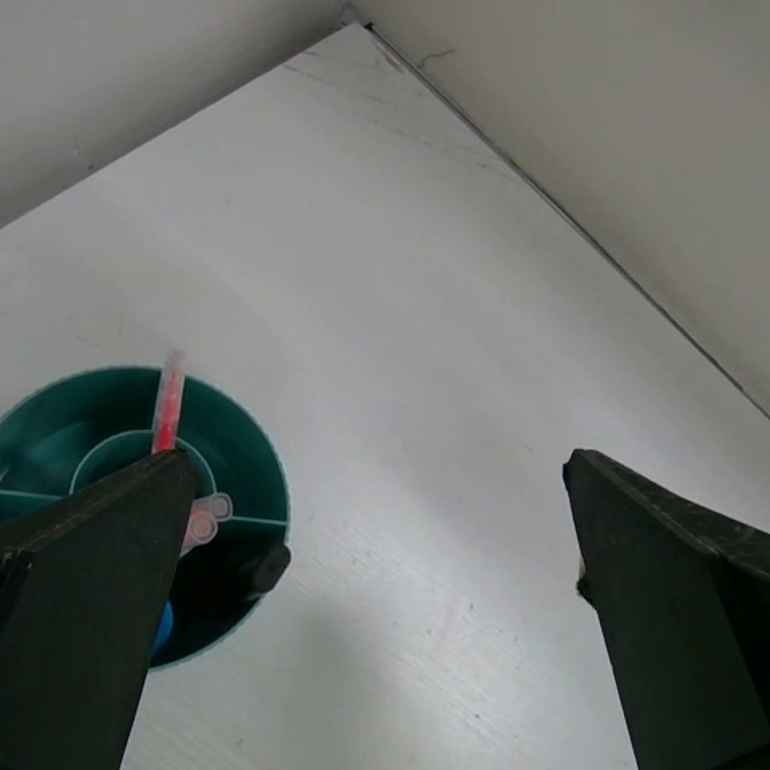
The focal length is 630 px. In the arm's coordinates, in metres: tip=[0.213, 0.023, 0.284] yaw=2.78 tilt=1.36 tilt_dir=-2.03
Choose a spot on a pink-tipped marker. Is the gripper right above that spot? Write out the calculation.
Pink-tipped marker: at (166, 389)
Going straight down, the gripper lands at: (219, 583)
Offset right in the picture ≈ -0.043 m
Offset up in the picture ≈ 0.069 m
Picture right, in the arm's axes = (cos(yaw), sin(yaw)) = (cos(2.78), sin(2.78)) = (-0.935, 0.354)
Picture up, in the arm's axes = (-sin(yaw), cos(yaw)) = (-0.354, -0.935)
Move = offset right · picture right + offset up · picture up = -0.043 · (-0.935, 0.354) + 0.069 · (-0.354, -0.935) = (0.016, -0.080) m
Target = tip + move = (0.213, 0.023) + (0.016, -0.080) = (0.229, -0.057) m
Distance to move = √(0.016² + (-0.080)²) = 0.082 m
Lined up (within 0.02 m)? 0.082 ≥ 0.02, so no
